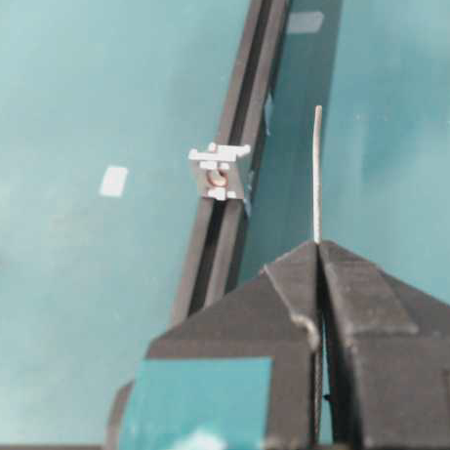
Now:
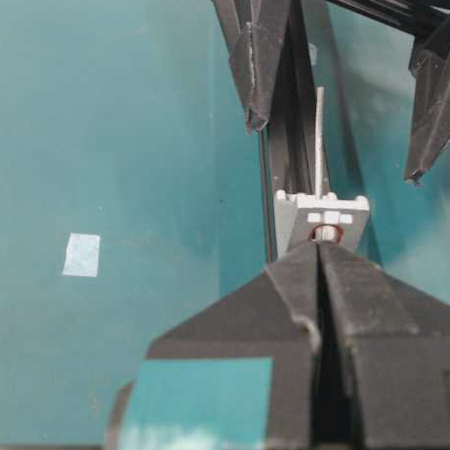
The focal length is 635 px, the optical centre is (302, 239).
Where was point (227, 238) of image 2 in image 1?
hidden
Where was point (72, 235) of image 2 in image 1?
[111, 168]
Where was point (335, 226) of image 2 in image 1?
[220, 171]
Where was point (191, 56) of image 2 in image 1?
[222, 30]
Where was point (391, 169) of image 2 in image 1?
[354, 120]
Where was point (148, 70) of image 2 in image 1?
[187, 44]
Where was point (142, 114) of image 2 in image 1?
[174, 80]
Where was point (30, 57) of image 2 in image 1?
[108, 38]
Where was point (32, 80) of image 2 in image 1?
[106, 57]
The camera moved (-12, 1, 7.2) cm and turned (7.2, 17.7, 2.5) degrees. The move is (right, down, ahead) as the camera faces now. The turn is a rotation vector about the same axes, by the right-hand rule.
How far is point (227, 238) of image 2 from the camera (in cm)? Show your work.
Match in image 1: hidden, so can't triangulate
Depth by eye ≈ 23.0 cm
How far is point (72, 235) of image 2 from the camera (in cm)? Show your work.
Match in image 1: (111, 168)
Lens distortion: small
With the camera's turn undone = (111, 168) rotated by (-7.2, -17.7, -2.5) degrees = (-133, 258)
Parallax in x = -133 - 72 = -205 px
Pixels from centre = -133 - 302 = -435 px
Depth = (focal length * move right - pixels from centre * move ahead) / parallax = (635 * (-12) - (-435) * 7.2) / (-205) = (-7620 - (-3132)) / (-205) = -4488 / (-205) = 21.9 cm
